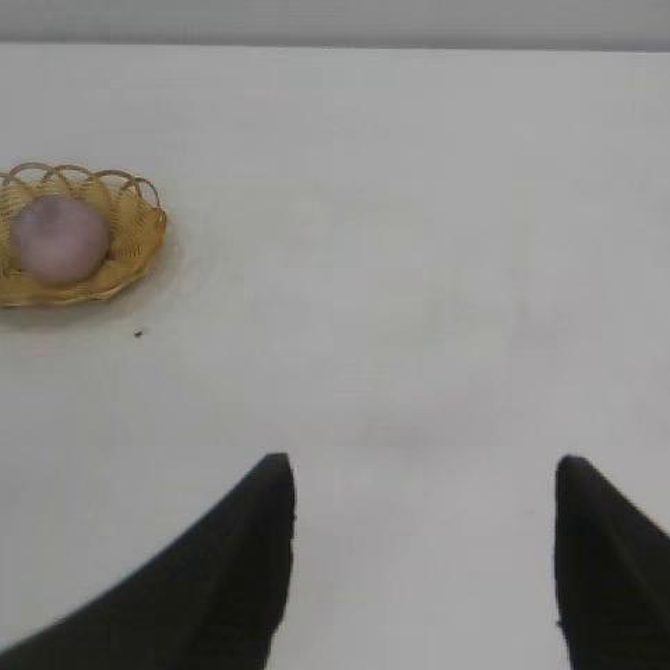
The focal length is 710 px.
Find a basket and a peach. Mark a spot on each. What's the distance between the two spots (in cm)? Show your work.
Basket: at (134, 231), depth ≈ 52.9 cm
Peach: at (62, 236), depth ≈ 48.7 cm
Offset in the image plane ≈ 3.3 cm
Depth offset = 52.9 - 48.7 = 4.2 cm
Straight-line distance = √(offset in the image plane² + depth offset²) = √(3.3² + 4.2²) = 5.3 cm
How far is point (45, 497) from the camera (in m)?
0.43
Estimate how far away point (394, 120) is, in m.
0.63
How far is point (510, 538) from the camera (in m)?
0.42
